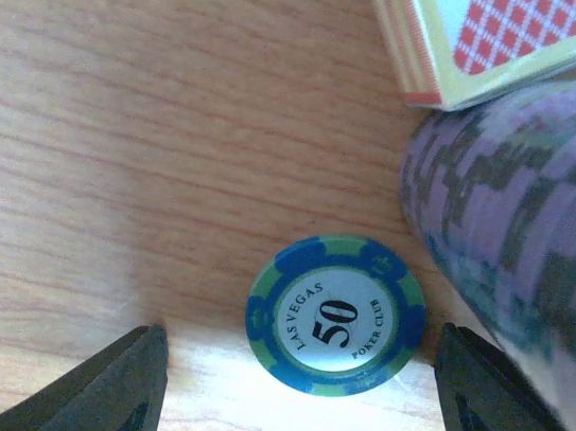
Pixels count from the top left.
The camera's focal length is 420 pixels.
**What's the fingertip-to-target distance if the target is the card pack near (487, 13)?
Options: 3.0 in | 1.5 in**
3.0 in

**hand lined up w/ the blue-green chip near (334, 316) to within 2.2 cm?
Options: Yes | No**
Yes

